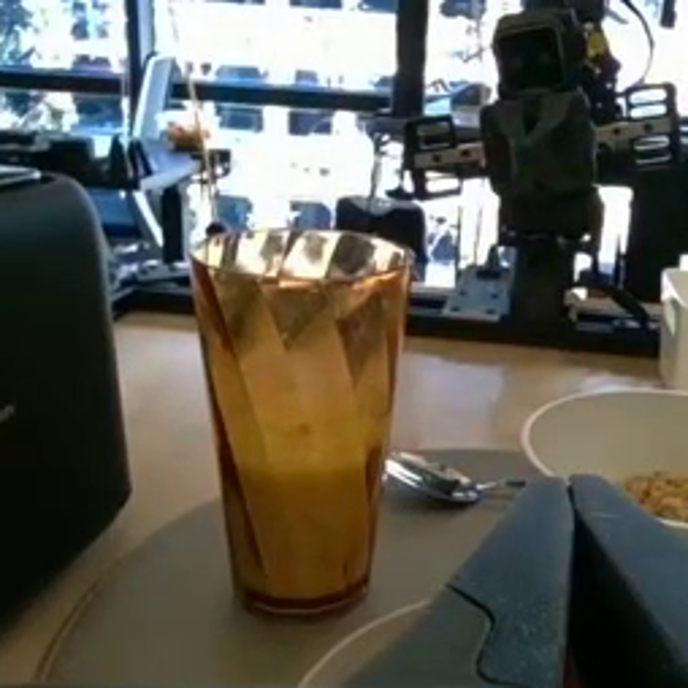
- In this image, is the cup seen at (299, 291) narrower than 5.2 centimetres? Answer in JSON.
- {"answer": false}
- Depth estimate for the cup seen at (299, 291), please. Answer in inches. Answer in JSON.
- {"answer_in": 12.9}
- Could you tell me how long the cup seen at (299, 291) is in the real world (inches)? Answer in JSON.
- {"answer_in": 6.7}
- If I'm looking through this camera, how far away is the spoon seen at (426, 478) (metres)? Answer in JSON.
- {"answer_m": 0.506}
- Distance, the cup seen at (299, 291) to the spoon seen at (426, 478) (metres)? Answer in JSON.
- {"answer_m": 0.205}
